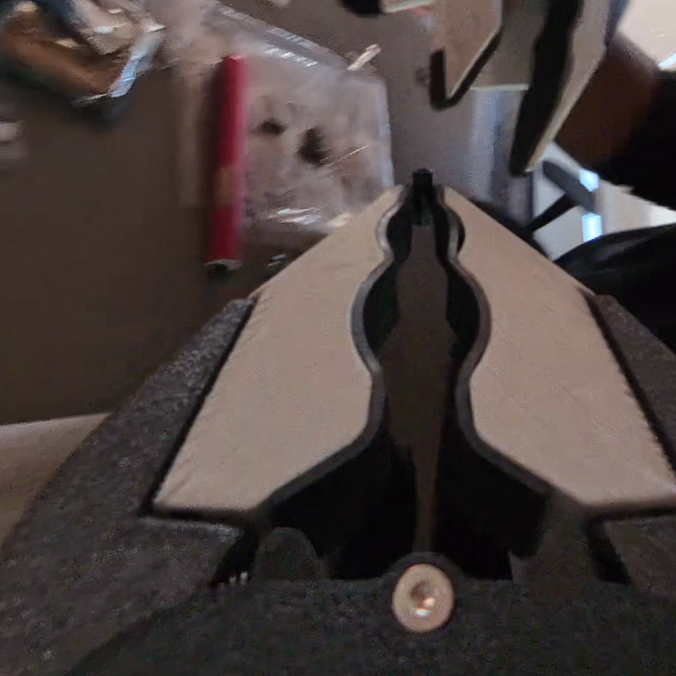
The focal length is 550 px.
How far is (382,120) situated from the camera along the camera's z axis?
1.540ft

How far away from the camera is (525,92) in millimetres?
171

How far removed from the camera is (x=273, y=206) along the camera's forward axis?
1.285 feet

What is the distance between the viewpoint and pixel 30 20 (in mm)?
317

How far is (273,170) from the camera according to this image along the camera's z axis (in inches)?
15.71

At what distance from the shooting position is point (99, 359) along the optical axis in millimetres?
320

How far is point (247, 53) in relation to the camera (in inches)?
16.17

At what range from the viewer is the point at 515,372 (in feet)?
0.26

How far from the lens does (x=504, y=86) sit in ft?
0.63

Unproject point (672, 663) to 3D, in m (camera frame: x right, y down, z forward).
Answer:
(0.030, 0.027, 0.049)

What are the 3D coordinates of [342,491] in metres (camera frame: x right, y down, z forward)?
(0.002, 0.018, 0.074)
